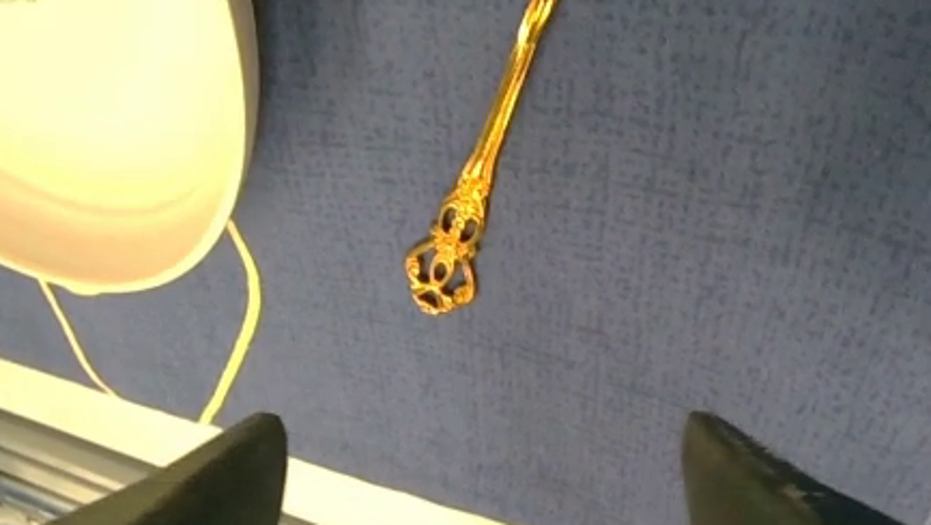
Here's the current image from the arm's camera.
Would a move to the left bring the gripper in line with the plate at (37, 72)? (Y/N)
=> Y
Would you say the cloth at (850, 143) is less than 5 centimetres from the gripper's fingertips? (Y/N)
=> N
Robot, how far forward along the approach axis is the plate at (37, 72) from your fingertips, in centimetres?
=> Measured along the approach axis, the fingertips are short of the plate at (37, 72) by 12.0 centimetres.
